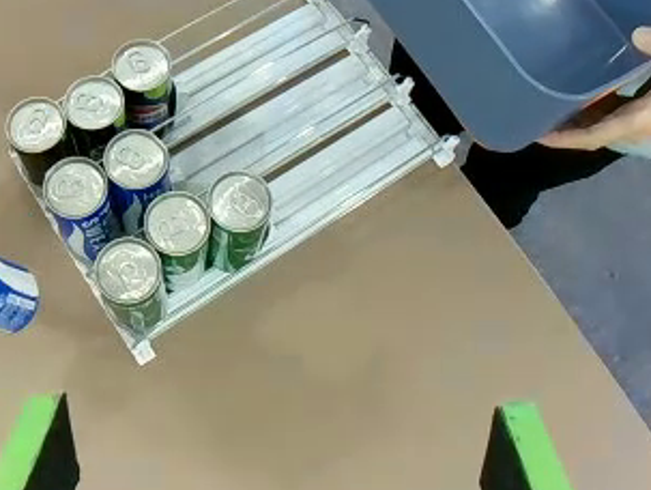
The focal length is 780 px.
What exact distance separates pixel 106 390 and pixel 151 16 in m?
0.397

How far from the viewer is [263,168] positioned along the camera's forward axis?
0.754 metres

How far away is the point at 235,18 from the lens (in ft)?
2.646

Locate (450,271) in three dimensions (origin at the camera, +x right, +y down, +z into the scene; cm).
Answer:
(12.4, 2.7, 76.1)

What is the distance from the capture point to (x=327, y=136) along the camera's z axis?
77.7cm

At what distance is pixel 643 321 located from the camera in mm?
1824

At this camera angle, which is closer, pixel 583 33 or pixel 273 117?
pixel 583 33

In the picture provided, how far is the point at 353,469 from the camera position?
27.31 inches

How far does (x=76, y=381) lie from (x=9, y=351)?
2.75 inches

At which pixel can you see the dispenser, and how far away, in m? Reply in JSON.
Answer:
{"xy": [323, 97], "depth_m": 0.788}

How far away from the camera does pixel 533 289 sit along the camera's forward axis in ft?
2.529

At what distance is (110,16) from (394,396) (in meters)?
0.493

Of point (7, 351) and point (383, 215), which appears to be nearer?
point (7, 351)

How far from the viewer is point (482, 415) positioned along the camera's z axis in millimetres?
726

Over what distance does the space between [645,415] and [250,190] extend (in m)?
1.506

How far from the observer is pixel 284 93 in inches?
30.82

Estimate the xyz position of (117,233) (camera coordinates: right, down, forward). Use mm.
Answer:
(-185, -10, 671)

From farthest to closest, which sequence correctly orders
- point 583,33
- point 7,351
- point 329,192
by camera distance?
point 329,192
point 7,351
point 583,33
